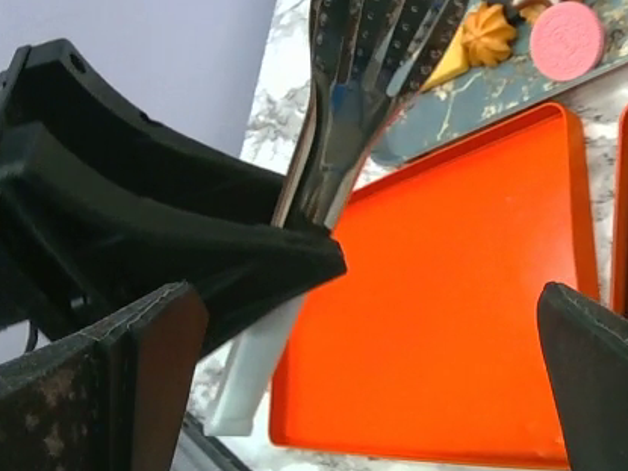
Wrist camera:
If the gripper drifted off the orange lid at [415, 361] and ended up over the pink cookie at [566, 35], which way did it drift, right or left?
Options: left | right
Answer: right
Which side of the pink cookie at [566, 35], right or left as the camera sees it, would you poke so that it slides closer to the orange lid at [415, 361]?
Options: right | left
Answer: right
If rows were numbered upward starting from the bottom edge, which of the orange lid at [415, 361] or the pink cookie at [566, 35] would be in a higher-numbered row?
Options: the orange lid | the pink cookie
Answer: the pink cookie
